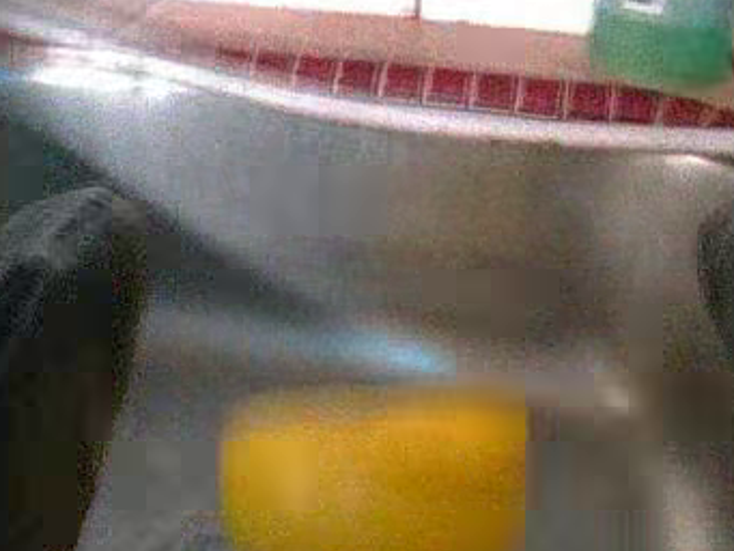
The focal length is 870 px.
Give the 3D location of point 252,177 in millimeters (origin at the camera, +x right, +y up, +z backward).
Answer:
(-49, 42, -370)

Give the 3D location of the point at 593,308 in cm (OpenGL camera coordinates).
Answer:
(9.3, -1.3, -35.9)

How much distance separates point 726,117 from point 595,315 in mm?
95

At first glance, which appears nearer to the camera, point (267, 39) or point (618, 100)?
point (618, 100)

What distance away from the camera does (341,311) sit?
0.395 meters

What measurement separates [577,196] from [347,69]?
0.110 m

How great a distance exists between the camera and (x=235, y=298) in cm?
40.4

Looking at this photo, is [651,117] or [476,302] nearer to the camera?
[651,117]

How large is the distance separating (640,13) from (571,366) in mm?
150

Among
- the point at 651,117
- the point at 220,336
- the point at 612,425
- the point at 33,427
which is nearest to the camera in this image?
the point at 33,427

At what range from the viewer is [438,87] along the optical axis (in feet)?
1.163

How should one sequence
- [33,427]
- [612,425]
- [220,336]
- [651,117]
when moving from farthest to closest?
[220,336]
[612,425]
[651,117]
[33,427]

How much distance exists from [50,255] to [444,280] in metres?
0.301

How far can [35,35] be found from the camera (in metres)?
0.376

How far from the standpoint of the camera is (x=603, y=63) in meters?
0.356

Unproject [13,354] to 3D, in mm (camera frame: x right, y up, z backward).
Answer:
(-28, -6, -69)

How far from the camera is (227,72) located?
0.358m

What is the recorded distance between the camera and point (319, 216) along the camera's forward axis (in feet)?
1.219

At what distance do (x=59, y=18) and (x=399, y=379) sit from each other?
228mm

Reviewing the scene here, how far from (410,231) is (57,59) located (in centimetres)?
16.9

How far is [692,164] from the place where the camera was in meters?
0.313

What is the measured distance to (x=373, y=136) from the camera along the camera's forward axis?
34.4 centimetres
